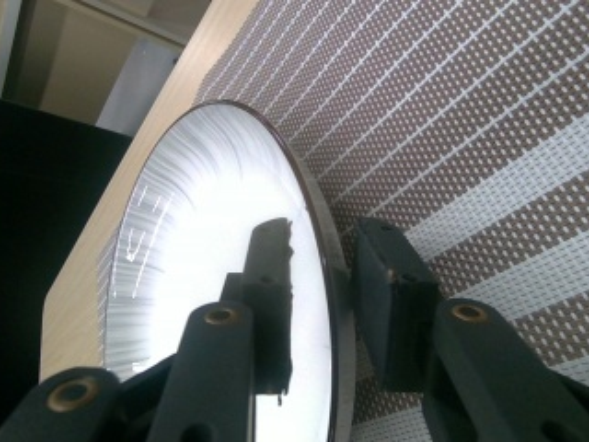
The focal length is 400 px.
Measured from the camera, the farther of the white plate located at column 208, row 267 and the striped mat located at column 540, row 166 is the white plate.
The camera is separated from point column 466, row 161 by 11.2 cm.
Comparing point column 219, row 131 with point column 113, row 37, the object at greater depth is point column 113, row 37.
Along the camera's viewing axis, point column 507, row 59 is 10.7 cm out.
Seen from the camera, point column 26, row 308 lies at a depth of 121.7 cm.
In camera coordinates, point column 249, row 290 has a depth of 7.5 cm.
From where the picture was taken, point column 129, row 118 is about 158.5 cm away.
The 3D distance between the white plate located at column 208, row 267 and point column 113, row 37 comes to 146.2 cm.
